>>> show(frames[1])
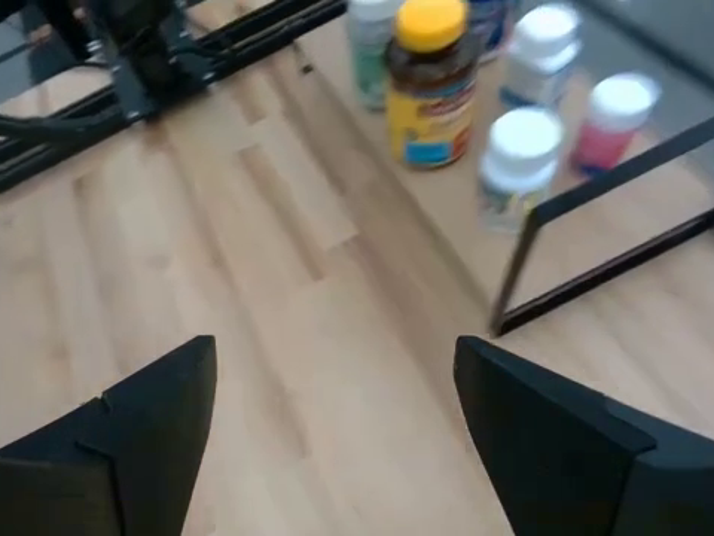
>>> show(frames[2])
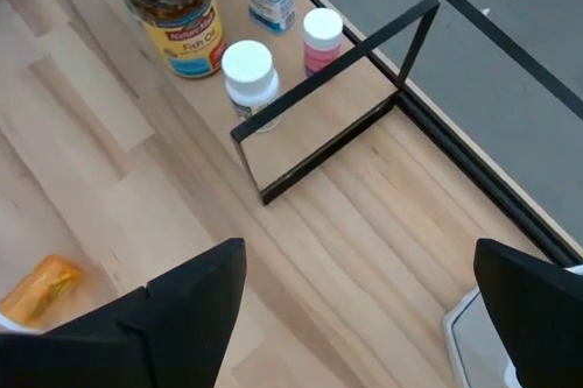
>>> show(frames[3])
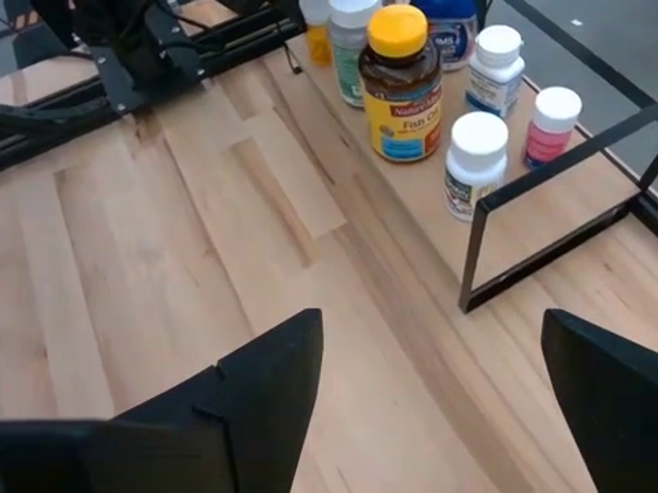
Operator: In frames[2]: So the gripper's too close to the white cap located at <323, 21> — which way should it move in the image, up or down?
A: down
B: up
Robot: A: down
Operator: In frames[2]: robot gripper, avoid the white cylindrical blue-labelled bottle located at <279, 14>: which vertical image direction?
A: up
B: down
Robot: B: down
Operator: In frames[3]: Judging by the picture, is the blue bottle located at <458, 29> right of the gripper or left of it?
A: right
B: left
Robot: A: right
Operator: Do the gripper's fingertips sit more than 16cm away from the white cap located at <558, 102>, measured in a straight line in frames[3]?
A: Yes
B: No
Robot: A: Yes
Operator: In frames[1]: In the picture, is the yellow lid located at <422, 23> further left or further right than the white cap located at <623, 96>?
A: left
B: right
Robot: A: left
